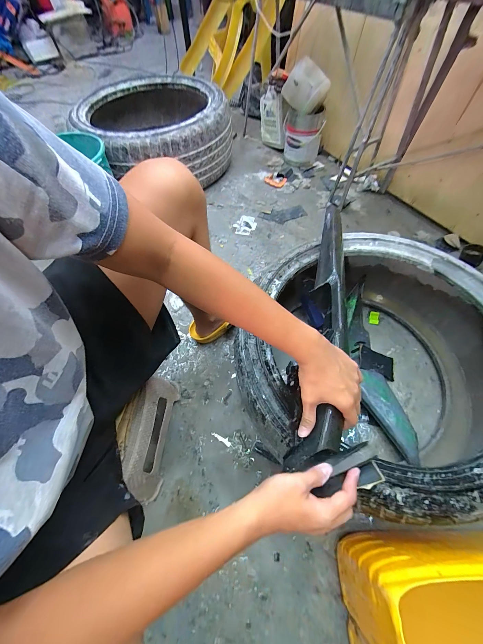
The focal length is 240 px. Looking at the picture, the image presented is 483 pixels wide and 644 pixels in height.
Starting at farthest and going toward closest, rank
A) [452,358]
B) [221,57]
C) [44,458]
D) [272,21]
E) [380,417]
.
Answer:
[221,57] → [272,21] → [452,358] → [380,417] → [44,458]

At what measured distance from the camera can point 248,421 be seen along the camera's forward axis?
61.7 cm

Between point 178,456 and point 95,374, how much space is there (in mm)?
336

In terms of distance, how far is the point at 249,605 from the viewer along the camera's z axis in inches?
18.02

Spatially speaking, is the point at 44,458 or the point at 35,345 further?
the point at 44,458

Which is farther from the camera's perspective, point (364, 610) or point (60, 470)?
point (364, 610)

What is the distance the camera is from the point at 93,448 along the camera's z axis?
0.351 m

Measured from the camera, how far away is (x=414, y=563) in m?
0.329

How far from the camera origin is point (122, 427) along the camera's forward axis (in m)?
0.441

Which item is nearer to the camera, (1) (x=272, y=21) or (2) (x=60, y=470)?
(2) (x=60, y=470)

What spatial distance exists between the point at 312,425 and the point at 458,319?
0.577 m

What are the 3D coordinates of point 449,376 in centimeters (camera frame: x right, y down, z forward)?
(54.2, 14.1, 63.6)

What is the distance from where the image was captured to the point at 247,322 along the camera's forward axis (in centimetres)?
32.3

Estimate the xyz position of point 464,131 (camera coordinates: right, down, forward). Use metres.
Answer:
(0.744, -0.635, 0.812)

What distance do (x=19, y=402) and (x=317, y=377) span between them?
32.3 cm

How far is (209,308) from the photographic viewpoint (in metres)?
0.307

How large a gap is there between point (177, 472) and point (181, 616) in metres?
0.230

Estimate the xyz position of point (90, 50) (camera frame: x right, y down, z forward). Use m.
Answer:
(-1.082, -1.949, 1.753)

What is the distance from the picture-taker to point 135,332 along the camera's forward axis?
383 millimetres

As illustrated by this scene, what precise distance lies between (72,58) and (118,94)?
4.231 ft

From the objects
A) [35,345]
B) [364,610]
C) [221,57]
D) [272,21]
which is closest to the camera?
[35,345]

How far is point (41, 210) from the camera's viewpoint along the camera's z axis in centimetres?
17.8

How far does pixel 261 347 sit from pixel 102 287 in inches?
11.29
